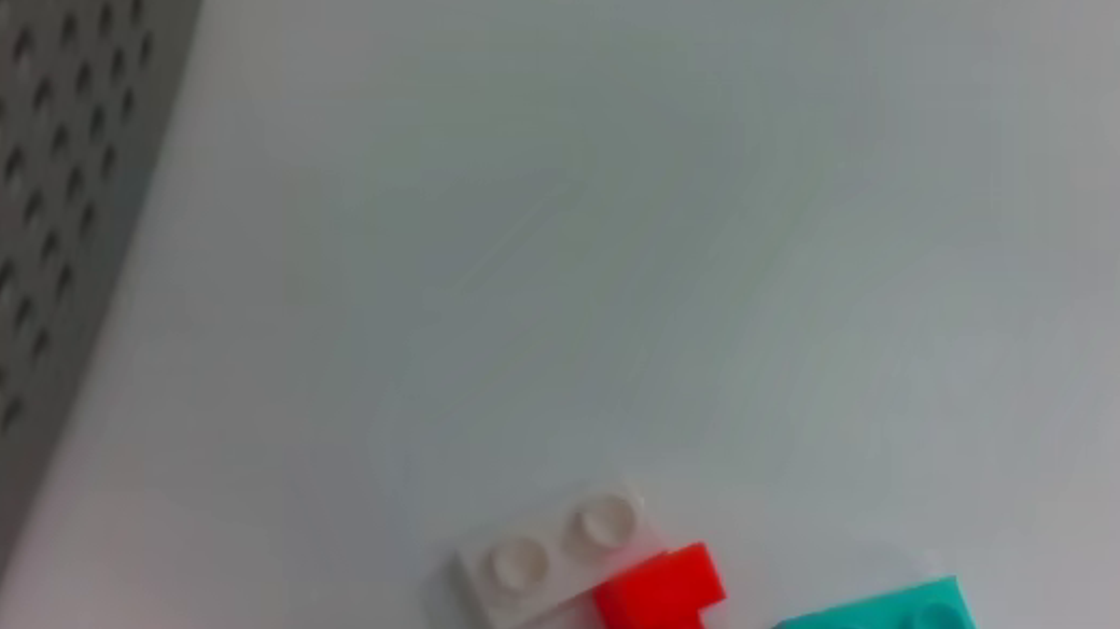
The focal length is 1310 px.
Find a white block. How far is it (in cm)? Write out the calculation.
Position in the image: (526, 567)
Edge pixels: (474, 593), (643, 509)
Span in the image = √((643 − 474)² + (593 − 509)²) = 189 px
True span ≈ 2.9 cm
Distance from the camera = focal length × true span / span in the image = 1310 × 2.9 / 189 = 20.1 cm
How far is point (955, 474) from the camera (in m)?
0.227
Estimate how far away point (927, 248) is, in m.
0.246
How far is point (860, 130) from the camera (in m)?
0.256
